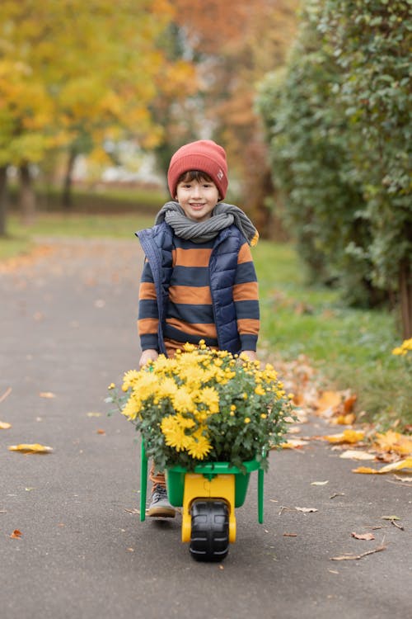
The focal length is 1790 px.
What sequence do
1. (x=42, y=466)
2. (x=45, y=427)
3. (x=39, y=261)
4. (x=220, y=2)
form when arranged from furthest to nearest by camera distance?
(x=220, y=2) > (x=39, y=261) > (x=45, y=427) > (x=42, y=466)

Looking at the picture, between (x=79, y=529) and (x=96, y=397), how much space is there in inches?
231

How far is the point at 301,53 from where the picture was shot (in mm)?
20260

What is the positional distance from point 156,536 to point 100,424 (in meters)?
4.32

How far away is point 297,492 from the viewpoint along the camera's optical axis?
9.24m

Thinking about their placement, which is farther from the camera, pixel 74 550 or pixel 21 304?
pixel 21 304

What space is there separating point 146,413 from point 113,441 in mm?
4027

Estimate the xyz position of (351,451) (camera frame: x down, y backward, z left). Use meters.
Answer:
(0.84, -10.64, -0.86)

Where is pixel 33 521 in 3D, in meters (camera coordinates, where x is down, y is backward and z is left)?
(0.95, -8.03, 0.77)

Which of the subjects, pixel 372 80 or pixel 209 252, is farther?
pixel 372 80

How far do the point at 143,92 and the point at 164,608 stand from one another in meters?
45.0

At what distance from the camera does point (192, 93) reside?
71.4 metres

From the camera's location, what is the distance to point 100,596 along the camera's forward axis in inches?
252

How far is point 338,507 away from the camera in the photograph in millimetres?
8712

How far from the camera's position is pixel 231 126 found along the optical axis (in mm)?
72215

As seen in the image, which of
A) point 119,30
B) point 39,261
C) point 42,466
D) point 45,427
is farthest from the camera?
point 119,30

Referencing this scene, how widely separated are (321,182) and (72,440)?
1089 centimetres

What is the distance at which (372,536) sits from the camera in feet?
25.7

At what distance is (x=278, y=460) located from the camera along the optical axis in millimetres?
10475

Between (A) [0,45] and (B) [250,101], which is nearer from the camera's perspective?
(A) [0,45]

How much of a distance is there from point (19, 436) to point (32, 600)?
4896mm

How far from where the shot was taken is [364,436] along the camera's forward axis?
11.3 meters

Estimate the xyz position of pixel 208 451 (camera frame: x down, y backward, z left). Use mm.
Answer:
(556, -7005, -11)
